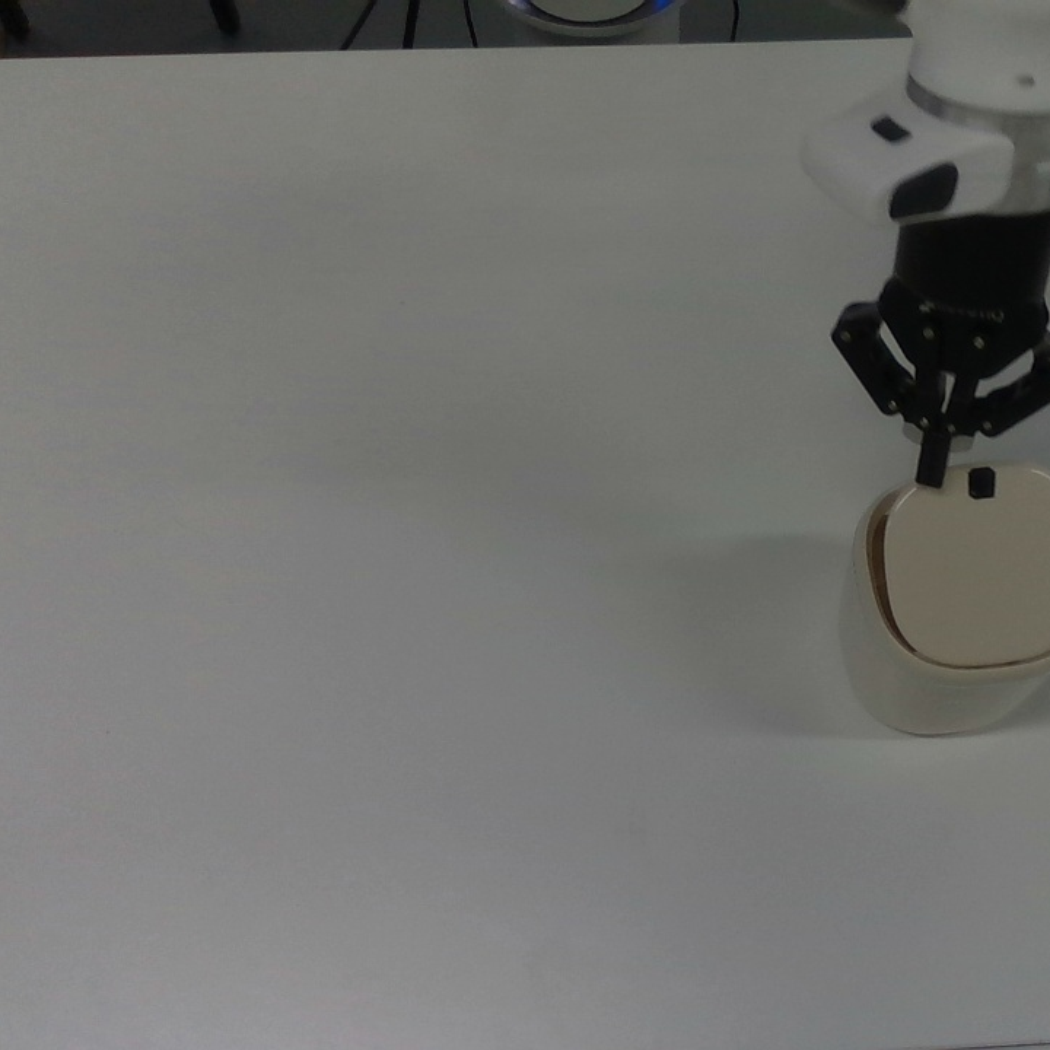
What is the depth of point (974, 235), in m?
0.588
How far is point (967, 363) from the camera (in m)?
0.654
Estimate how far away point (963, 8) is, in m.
0.528
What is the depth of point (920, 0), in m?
0.553
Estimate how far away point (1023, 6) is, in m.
0.515
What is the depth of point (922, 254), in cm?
60.9
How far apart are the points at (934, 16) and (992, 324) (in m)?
0.156
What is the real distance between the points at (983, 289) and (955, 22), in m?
0.122
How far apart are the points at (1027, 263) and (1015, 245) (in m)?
0.014
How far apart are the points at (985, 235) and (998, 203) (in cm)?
2.0
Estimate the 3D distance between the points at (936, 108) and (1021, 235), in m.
0.072
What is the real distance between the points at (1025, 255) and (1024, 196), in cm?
3.7
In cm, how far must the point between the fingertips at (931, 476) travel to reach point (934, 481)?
1.2
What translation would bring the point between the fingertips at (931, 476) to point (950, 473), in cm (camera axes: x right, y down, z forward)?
0.8, -0.1, -1.3
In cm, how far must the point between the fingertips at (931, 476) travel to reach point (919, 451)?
2.2
